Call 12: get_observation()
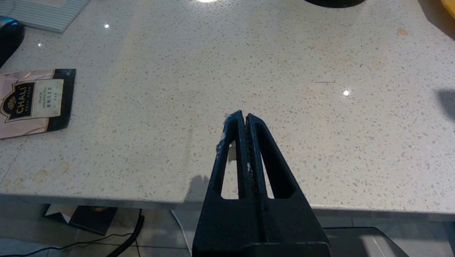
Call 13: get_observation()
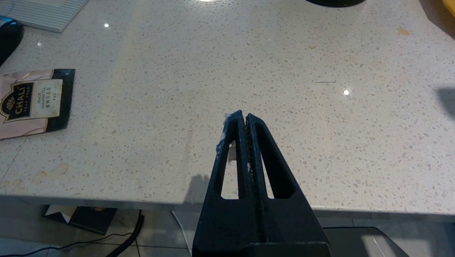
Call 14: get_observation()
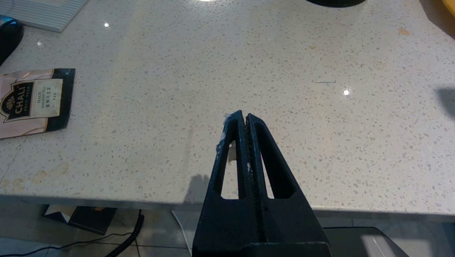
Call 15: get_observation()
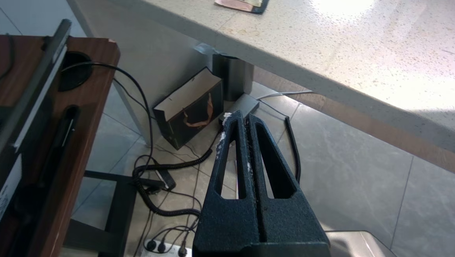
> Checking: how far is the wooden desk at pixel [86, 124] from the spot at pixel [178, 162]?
Approximately 843 millimetres.
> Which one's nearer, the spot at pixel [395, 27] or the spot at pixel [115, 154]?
The spot at pixel [395, 27].
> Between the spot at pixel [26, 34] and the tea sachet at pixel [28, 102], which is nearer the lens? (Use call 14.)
The tea sachet at pixel [28, 102].
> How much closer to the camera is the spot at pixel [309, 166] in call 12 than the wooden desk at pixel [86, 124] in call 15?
129 millimetres.
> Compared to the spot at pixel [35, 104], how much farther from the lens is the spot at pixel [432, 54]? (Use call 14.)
Approximately 55 millimetres.
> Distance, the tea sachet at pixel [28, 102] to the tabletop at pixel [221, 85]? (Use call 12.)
Approximately 225 millimetres.
